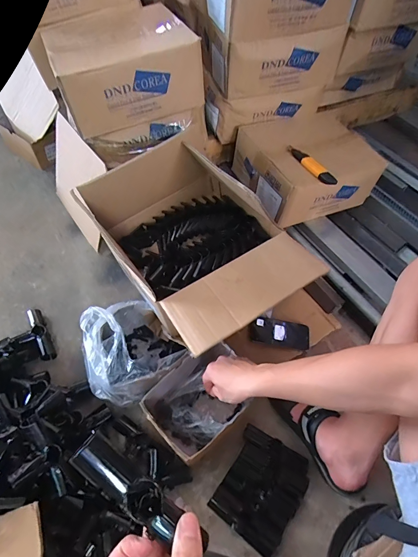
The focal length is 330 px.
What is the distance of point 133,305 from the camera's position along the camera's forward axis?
759mm

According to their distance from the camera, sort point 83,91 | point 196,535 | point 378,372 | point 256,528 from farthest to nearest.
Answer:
1. point 83,91
2. point 256,528
3. point 378,372
4. point 196,535

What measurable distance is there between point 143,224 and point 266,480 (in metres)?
0.631

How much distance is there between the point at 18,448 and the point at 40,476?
0.057 meters

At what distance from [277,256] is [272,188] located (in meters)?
0.287

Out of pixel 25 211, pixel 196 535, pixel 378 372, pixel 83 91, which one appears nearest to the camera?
pixel 196 535

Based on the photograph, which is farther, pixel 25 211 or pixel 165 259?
pixel 25 211

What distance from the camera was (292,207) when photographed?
87.3cm

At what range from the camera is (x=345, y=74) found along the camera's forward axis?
3.497 ft

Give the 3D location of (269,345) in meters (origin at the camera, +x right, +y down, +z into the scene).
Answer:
(0.145, 0.162, 0.786)

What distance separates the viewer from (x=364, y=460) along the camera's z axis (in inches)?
21.44

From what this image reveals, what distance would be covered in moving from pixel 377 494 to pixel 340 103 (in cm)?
115.8

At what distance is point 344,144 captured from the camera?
101.1 cm

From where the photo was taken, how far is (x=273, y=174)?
855mm

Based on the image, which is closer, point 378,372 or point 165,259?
point 378,372

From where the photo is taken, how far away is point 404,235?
959 millimetres

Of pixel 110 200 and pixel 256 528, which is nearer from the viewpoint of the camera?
pixel 256 528

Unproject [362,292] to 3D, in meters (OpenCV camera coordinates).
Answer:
(0.382, 0.037, 0.822)

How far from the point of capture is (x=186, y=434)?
64.2cm

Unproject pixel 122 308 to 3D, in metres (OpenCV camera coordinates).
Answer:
(-0.196, 0.069, 0.741)

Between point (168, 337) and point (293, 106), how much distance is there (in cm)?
76.1

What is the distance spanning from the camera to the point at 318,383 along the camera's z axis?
1.415ft

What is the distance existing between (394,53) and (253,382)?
1159 millimetres
